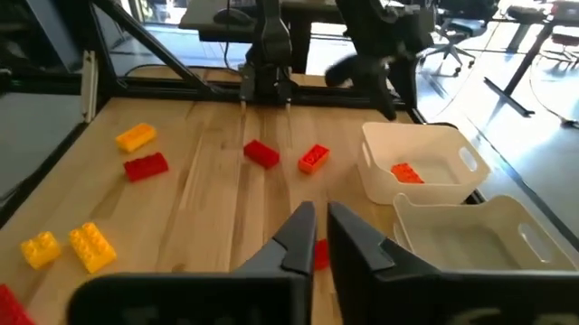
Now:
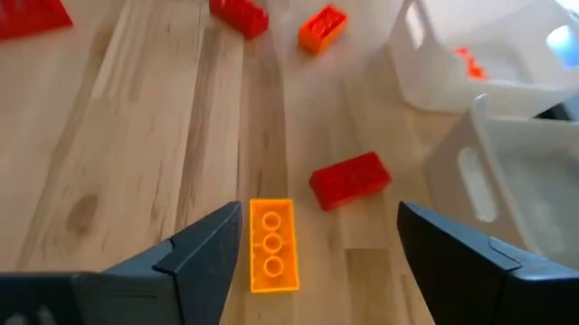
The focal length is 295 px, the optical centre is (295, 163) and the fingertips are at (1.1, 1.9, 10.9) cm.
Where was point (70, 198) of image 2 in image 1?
[169, 266]
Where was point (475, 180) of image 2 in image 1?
[403, 242]
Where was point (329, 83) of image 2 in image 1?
[319, 191]
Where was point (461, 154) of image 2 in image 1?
[394, 227]
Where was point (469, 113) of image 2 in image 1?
[393, 204]
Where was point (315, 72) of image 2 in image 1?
[309, 185]
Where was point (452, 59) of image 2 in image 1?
[387, 172]
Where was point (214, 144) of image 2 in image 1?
[249, 234]
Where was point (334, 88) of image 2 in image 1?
[322, 194]
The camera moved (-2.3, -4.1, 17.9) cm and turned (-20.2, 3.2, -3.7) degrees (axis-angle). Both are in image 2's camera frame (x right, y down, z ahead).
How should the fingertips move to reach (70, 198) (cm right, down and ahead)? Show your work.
Same point in image 1: (169, 266)
Lens distortion: small
Corrected for the turn = (169, 266) rotated by (20.2, -3.2, 3.7) degrees = (153, 151)
Shift in x = 153 - 70 = 83 px
Pixels from centre = 153 - 295 = -142 px
Depth = (focal length * move right - pixels from centre * move ahead) / shift = (295 * (-2.3) - (-142) * 17.9) / 83 = (-678.5 - (-2541.8)) / 83 = 1863.3 / 83 = 22.4 cm
Right of the camera ~ -17.4 cm
Down from the camera ~ 2.7 cm
From the fingertips = (right, down, depth) - fingertips = (-17.4, 2.7, 22.4) - (1.1, 1.9, 10.9) = (-18.5, 0.8, 11.5) cm
Between the fingers? no
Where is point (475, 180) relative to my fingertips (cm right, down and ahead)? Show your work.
Same point in image 1: (403, 242)
Lens distortion: small
Corrected for the turn = (403, 242) rotated by (20.2, -3.2, 3.7) degrees = (380, 142)
Shift in x = 380 - 475 = -95 px
Pixels from centre = 380 - 295 = 85 px
Depth = (focal length * move right - pixels from centre * move ahead) / shift = (295 * (-2.3) - 85 * 17.9) / (-95) = (-678.5 - 1521.5) / (-95) = -2200 / (-95) = 23.2 cm
Right of the camera = (x - centre x) * depth / focal length = (475 - 295) * 23.2 / 295 = 14.2 cm
Down from the camera = (y - centre y) * depth / focal length = (180 - 163) * 23.2 / 295 = 1.3 cm
From the fingertips = (right, down, depth) - fingertips = (14.2, 1.3, 23.2) - (1.1, 1.9, 10.9) = (13.1, -0.6, 12.3) cm
Between the fingers? no
